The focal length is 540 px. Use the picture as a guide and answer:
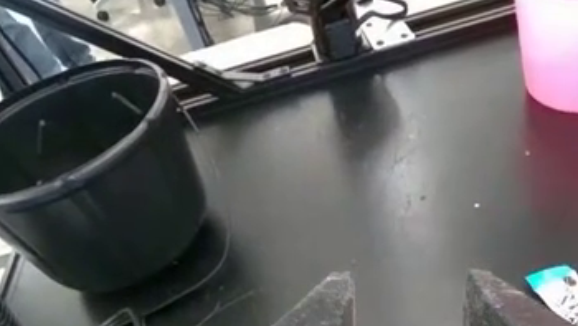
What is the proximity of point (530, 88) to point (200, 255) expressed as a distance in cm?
35.2

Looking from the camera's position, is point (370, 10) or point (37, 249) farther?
point (370, 10)

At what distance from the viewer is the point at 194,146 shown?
0.61 m

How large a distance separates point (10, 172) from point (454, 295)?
15.02 inches

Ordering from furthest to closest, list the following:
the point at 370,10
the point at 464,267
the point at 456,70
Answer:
the point at 370,10
the point at 456,70
the point at 464,267

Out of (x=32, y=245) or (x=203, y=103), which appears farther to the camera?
(x=203, y=103)

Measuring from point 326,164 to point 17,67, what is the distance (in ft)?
1.15

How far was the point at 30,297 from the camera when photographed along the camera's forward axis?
19.53 inches

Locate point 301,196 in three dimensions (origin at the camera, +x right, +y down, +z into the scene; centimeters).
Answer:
(1.3, 3.1, 49.8)

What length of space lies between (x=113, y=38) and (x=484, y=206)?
41.7cm

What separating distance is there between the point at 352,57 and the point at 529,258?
0.34 meters

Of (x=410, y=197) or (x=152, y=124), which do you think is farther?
(x=410, y=197)

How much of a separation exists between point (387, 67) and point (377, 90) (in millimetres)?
49

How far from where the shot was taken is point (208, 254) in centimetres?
47.3

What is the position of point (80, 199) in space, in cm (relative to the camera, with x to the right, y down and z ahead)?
(-13.9, 2.5, 38.1)

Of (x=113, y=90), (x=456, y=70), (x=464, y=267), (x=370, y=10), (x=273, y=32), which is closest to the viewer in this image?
(x=464, y=267)

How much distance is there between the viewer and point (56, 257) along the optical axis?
41.1 centimetres

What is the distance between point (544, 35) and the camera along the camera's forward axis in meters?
0.45

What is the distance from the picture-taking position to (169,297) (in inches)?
17.50

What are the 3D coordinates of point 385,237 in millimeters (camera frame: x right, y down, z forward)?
(79, 60, 427)

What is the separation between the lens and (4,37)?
621 millimetres

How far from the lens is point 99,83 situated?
0.52 meters

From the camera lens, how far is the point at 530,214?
0.40 metres
